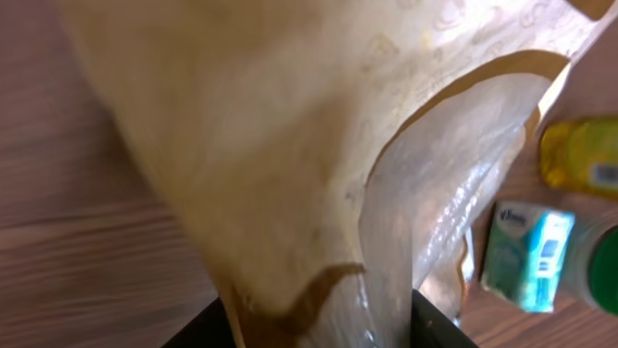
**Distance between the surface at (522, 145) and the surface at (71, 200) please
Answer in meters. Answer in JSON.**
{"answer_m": 0.334}

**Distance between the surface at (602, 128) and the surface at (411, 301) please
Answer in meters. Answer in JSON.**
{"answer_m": 0.262}

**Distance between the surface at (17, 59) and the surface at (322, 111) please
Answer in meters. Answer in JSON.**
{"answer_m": 0.178}

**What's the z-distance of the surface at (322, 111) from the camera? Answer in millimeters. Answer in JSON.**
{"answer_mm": 247}

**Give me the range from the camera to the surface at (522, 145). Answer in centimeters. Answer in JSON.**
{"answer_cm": 29.0}

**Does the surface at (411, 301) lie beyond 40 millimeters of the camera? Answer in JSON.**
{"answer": true}

